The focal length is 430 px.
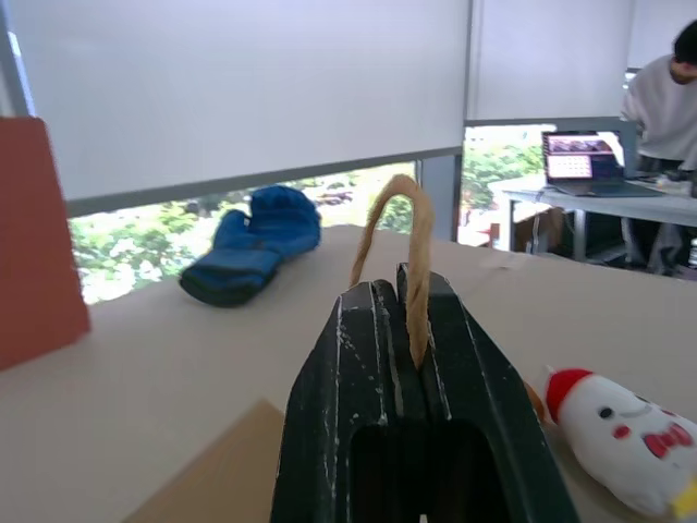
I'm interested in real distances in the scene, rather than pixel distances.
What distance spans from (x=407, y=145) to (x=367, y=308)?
1193 mm

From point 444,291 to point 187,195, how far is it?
0.762m

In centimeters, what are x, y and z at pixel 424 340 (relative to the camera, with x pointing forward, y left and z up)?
(6.6, -1.1, -1.1)

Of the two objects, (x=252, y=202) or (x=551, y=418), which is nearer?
(x=551, y=418)

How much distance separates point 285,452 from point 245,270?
49.4 cm

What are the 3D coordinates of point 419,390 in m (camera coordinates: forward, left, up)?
(0.061, -0.010, -0.018)

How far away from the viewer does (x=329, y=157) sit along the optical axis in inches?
39.34

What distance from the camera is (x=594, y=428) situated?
25.6 cm

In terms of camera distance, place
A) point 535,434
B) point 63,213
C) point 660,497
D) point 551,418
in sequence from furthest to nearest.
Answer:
point 63,213
point 551,418
point 660,497
point 535,434

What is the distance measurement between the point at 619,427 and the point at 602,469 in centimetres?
2.5

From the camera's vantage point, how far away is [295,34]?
871 mm

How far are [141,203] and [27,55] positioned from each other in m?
0.239

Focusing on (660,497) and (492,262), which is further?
(492,262)

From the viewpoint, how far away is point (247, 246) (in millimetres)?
610

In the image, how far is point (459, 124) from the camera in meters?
1.390

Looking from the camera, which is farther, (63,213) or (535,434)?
(63,213)

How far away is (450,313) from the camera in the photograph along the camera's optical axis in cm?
7.2

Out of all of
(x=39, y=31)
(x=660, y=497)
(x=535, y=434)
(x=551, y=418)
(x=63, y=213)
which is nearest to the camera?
(x=535, y=434)

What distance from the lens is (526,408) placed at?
0.059 metres

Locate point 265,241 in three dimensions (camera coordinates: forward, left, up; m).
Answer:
(0.642, 0.123, 0.034)

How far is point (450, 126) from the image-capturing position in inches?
53.26

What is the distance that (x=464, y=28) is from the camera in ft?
4.270
